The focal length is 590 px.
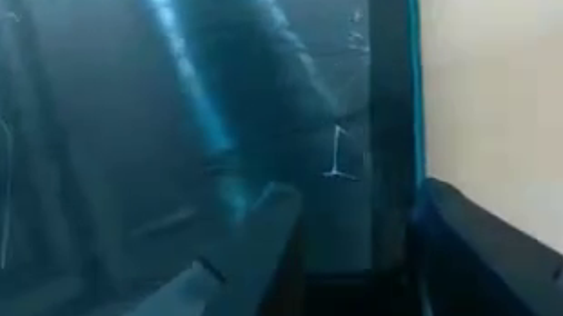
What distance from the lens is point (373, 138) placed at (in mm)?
117

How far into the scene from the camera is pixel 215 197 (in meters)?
0.116

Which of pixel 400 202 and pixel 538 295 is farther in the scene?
pixel 400 202

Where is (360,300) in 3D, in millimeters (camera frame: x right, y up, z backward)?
(15, -26, -109)

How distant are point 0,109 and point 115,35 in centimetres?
2.8

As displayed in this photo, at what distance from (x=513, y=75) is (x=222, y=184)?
67 millimetres

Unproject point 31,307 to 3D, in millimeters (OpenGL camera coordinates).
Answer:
(-46, -27, -113)

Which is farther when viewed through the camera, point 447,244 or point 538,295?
point 447,244

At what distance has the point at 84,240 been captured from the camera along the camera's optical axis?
0.382ft

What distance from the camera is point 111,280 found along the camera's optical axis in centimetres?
11.4

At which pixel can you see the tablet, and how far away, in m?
[160,48], 0.126 m

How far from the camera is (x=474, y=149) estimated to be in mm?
123

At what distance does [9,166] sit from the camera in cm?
12.1

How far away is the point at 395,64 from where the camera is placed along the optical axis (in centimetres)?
12.0

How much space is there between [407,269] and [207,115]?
0.163ft

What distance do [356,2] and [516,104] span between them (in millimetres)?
41

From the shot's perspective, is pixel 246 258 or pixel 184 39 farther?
pixel 184 39

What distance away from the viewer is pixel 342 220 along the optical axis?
0.113 meters
